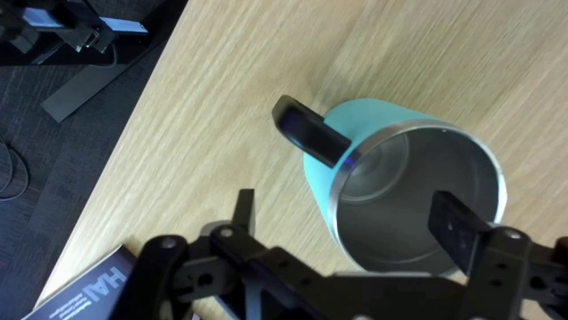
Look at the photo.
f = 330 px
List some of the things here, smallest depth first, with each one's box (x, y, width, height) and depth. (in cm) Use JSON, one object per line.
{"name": "light blue mug", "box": [272, 96, 235, 178], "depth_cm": 27.3}
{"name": "dark blue book", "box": [22, 246, 114, 74], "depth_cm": 28.6}

